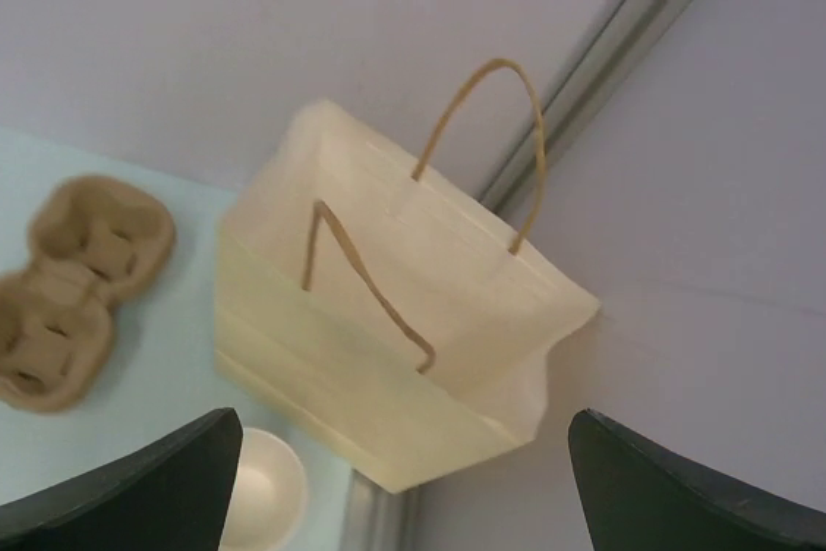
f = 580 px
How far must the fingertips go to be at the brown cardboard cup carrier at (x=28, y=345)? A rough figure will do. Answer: About 45 centimetres.
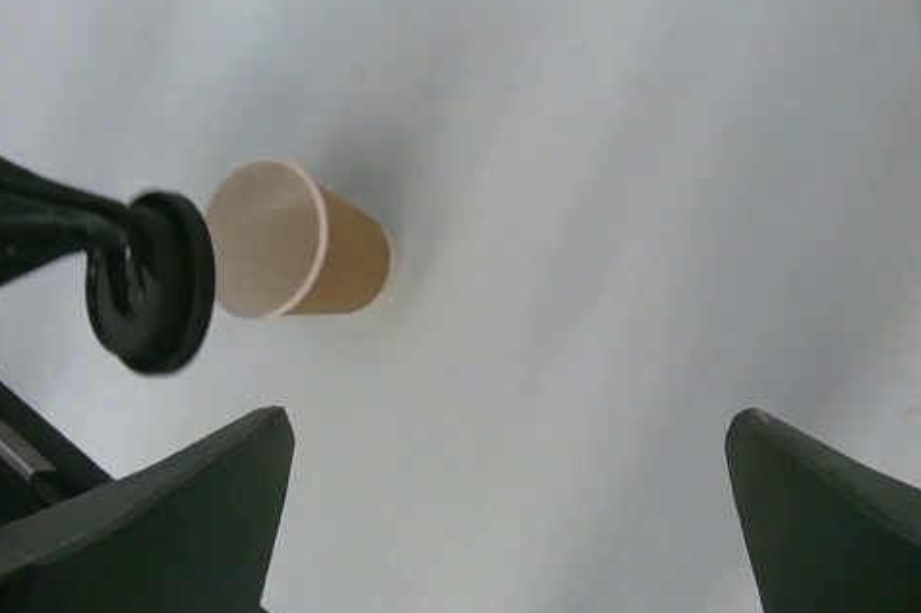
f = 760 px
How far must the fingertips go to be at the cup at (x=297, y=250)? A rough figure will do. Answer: About 30 centimetres.
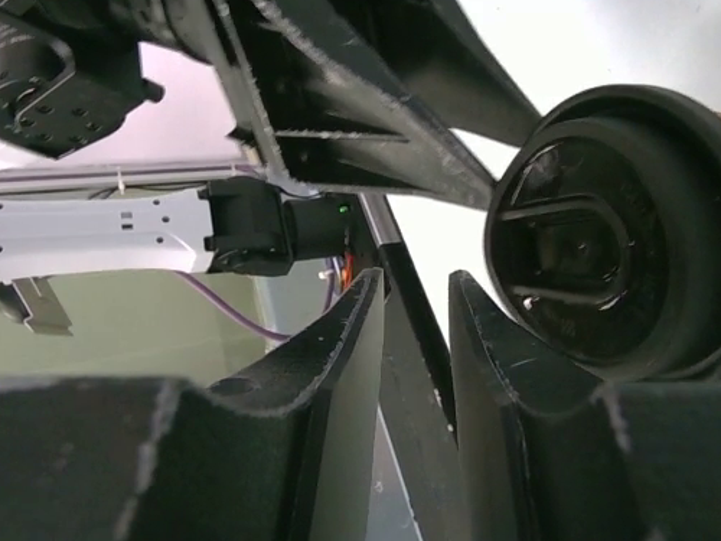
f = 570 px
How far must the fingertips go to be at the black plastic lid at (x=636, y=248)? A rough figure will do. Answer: About 6 centimetres.
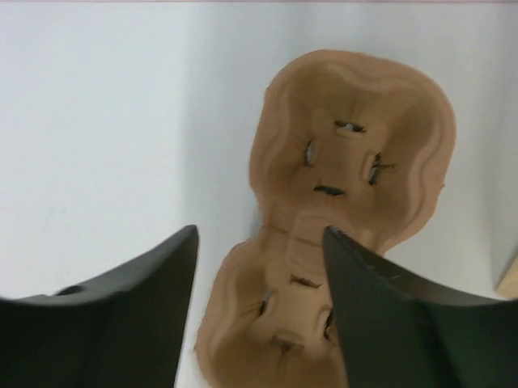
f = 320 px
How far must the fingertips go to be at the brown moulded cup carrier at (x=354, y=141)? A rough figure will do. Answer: About 9 centimetres.
